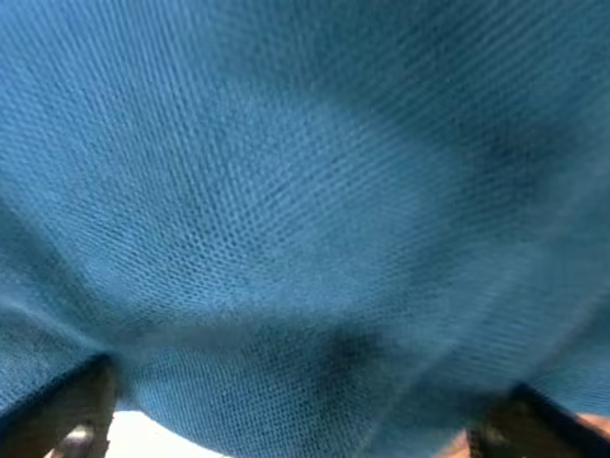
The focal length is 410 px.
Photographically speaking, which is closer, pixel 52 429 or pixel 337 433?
pixel 52 429

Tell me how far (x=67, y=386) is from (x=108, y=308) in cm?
1.6

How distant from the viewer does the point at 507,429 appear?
7.6 centimetres

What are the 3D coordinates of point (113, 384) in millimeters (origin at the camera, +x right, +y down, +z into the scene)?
(-44, 35, 92)

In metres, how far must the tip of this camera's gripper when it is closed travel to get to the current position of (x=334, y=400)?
0.013

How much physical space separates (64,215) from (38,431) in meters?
0.037

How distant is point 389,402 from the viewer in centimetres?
8.7

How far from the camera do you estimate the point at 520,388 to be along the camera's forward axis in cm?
7.7

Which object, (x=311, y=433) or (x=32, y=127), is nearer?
(x=32, y=127)

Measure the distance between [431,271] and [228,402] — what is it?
5.1cm

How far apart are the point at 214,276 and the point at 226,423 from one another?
37mm

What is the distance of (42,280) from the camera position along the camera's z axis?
7.9cm

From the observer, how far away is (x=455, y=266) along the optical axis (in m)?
0.073

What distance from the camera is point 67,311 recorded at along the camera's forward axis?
0.082m

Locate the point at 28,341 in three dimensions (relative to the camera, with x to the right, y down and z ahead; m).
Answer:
(-0.059, 0.024, 0.086)

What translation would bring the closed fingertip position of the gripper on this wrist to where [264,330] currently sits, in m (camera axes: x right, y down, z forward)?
(-0.004, -0.014, -0.013)

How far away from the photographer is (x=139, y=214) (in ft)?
0.237

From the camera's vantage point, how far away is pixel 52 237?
76mm

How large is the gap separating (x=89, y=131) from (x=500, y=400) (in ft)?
0.289

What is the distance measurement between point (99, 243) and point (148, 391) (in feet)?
0.121

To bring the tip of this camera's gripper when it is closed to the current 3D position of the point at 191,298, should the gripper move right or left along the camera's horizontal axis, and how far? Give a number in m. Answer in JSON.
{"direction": "left", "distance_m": 0.017}

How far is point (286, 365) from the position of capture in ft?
0.282

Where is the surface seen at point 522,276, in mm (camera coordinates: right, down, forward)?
(38, 8, 73)
